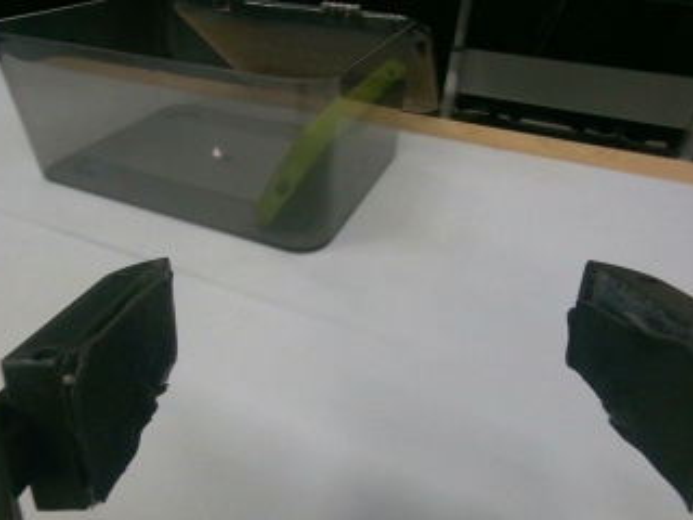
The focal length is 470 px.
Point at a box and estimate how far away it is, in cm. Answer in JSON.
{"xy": [208, 107], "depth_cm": 23.5}
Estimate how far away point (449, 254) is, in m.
0.274
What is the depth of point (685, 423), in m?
0.066
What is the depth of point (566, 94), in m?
1.489
